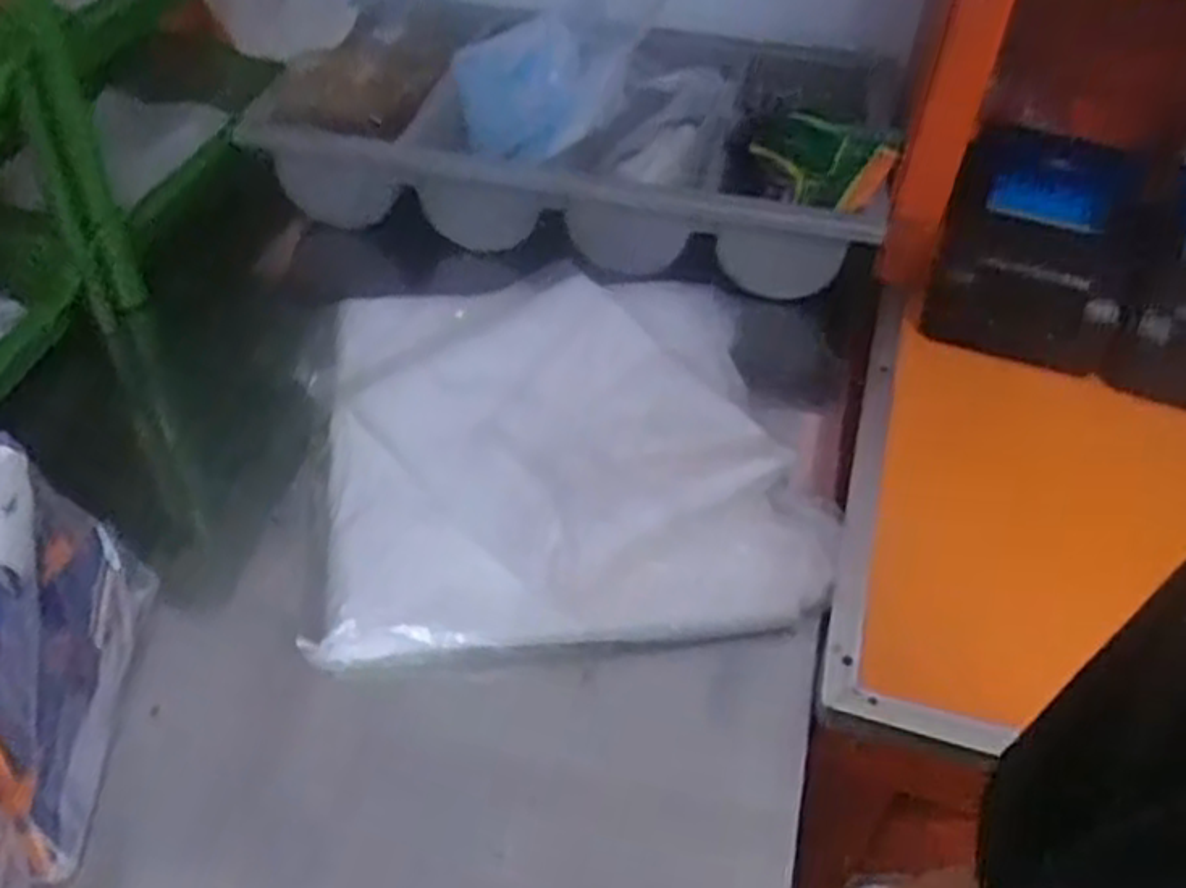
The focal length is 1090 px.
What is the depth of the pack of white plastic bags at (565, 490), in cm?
71.4
